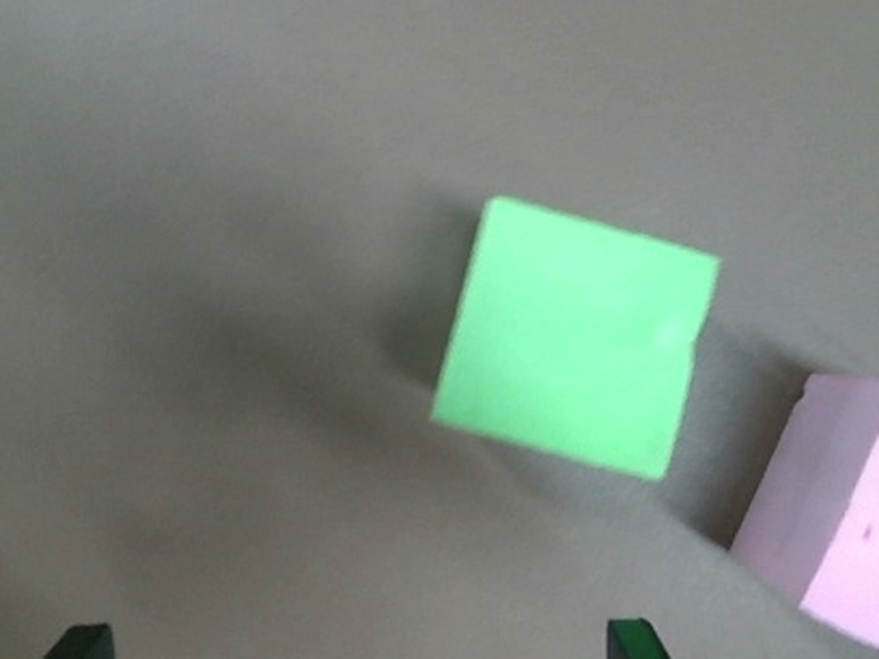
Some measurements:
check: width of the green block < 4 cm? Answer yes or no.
No
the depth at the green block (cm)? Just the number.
20.6
